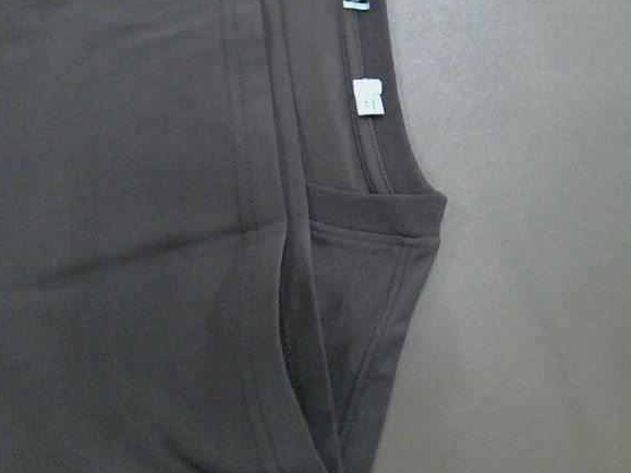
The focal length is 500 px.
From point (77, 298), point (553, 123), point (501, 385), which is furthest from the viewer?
point (77, 298)

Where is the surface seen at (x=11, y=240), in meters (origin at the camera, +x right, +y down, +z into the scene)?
(-0.149, 0.002, 0.251)

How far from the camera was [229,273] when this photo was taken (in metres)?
0.232

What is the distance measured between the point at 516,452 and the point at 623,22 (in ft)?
0.622

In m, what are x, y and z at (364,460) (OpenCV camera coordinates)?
(0.019, 0.087, 0.196)

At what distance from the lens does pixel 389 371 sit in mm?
202

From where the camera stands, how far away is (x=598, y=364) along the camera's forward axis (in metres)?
0.190

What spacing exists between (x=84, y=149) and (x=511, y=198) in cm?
20.7

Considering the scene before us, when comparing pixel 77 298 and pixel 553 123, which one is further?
pixel 77 298

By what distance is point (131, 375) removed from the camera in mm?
227

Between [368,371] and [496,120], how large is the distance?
0.121 m

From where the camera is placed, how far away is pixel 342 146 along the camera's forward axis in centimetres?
22.7

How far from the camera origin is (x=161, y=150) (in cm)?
25.2

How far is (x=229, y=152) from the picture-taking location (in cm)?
24.4

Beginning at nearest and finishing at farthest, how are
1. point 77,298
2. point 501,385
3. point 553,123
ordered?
point 501,385, point 553,123, point 77,298

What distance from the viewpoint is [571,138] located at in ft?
0.693

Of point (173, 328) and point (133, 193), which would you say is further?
point (133, 193)

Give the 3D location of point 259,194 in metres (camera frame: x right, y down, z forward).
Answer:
(-0.026, -0.020, 0.234)

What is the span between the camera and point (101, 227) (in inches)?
9.68

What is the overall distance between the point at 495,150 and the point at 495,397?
0.334ft

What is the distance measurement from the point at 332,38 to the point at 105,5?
12.9cm

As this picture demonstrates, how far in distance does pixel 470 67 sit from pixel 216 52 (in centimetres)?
12.7
